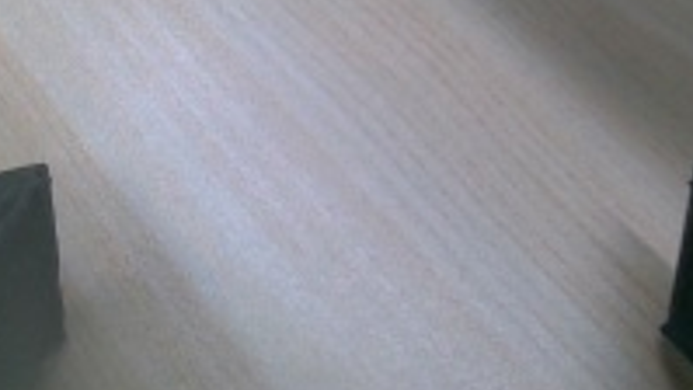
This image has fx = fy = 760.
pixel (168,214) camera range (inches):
4.3
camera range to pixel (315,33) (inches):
4.9
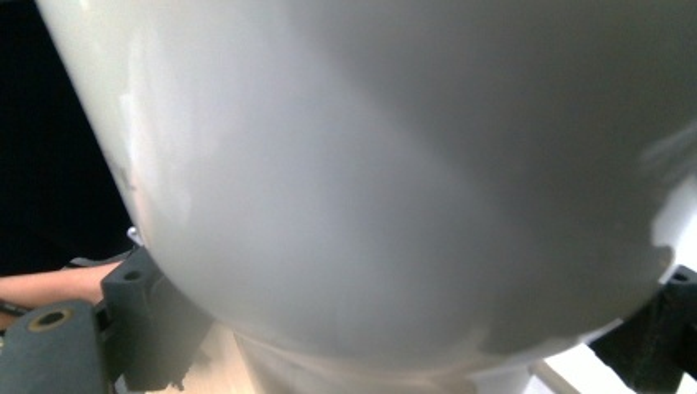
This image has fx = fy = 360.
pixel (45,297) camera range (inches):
15.6
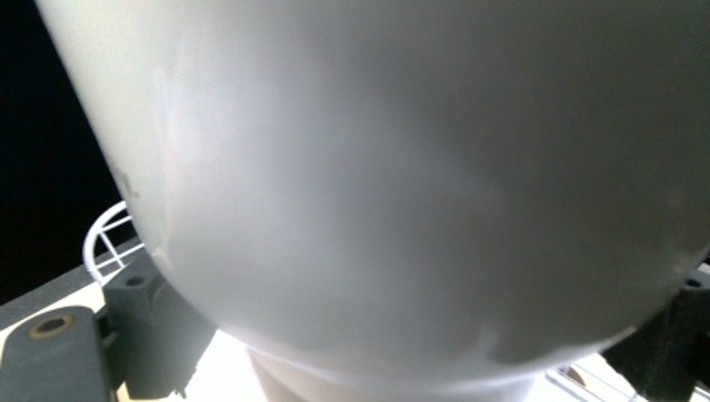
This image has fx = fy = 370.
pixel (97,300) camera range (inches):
20.8
